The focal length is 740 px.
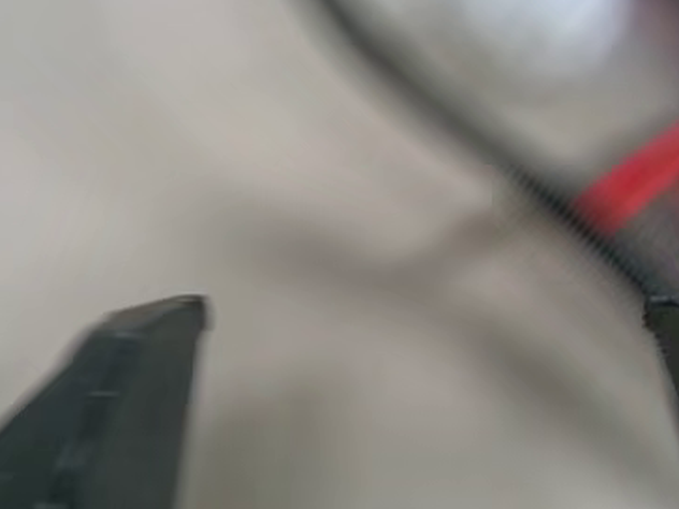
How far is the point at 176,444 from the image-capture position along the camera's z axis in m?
0.092

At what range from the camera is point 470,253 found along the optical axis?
0.177 metres

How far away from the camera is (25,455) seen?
6.5cm

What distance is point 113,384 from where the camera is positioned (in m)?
0.073
